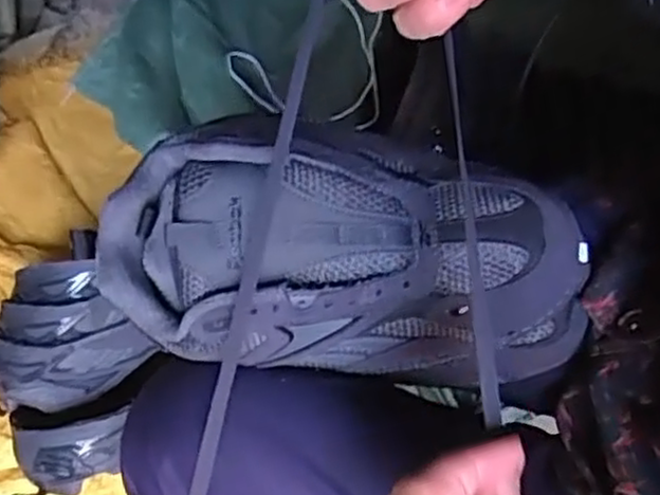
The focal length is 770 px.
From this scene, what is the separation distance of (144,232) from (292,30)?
78.4cm

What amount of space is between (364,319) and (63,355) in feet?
1.470

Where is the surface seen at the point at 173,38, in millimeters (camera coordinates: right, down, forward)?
(-213, -286, 1059)

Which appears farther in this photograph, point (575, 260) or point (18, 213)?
point (18, 213)

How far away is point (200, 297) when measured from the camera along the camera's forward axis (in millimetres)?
365

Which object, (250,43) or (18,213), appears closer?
(18,213)

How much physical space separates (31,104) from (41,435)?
475 millimetres

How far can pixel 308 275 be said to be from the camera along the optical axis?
1.213 ft

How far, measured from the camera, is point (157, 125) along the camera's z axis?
991mm

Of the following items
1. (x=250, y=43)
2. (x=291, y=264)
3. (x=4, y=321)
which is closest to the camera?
(x=291, y=264)

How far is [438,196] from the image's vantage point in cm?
38.8

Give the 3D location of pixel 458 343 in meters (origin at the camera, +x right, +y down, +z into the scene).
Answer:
(0.067, 0.050, 0.395)

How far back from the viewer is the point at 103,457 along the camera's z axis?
0.741 m

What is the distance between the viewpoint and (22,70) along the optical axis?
40.32 inches

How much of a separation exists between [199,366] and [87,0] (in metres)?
0.885

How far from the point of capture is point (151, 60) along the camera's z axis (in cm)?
102.6

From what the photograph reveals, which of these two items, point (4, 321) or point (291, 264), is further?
point (4, 321)

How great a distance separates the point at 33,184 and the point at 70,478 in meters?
0.402

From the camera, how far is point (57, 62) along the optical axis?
3.436 feet

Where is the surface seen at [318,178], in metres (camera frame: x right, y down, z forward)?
(-0.005, -0.033, 0.370)

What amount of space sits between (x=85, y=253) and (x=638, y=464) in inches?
11.45

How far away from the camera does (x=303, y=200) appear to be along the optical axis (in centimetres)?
36.3

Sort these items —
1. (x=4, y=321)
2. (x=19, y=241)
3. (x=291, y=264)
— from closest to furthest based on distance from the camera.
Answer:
(x=291, y=264), (x=4, y=321), (x=19, y=241)
